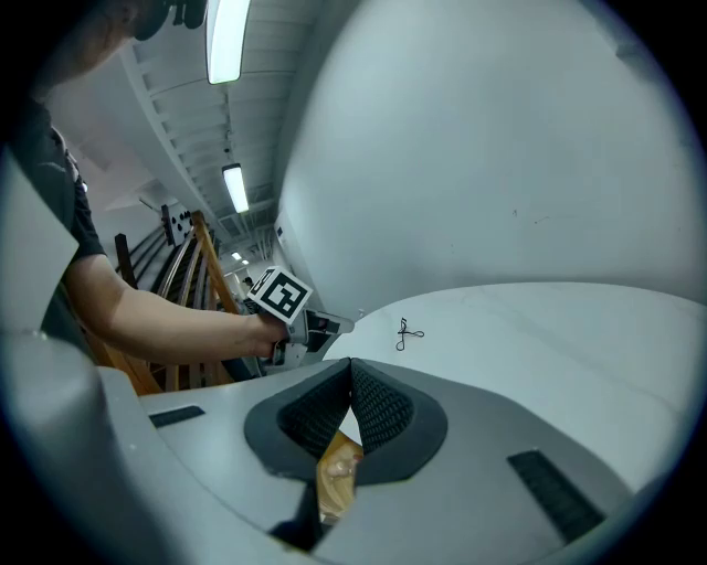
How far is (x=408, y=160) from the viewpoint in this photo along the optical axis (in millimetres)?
568

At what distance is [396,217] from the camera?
2.493 feet

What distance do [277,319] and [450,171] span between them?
25.88 inches

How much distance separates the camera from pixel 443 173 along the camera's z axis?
48.5 cm

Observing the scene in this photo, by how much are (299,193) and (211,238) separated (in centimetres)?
214.2

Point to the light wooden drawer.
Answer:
(335, 477)

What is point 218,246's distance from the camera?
2.844m

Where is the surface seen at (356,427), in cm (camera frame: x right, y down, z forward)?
(0.5, 25.2, 23.3)

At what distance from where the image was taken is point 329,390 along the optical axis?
0.084m

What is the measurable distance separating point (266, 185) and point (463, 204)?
115.84 inches

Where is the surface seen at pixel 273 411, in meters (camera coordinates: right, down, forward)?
(-0.033, 0.054, 0.055)

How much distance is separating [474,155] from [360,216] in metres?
0.695

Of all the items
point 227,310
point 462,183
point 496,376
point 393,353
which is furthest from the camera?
point 227,310

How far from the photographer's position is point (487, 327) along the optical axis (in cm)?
32.1

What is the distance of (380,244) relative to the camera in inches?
37.19

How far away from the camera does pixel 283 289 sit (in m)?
0.233

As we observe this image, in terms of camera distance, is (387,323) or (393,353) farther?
(387,323)

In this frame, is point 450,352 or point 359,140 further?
point 359,140
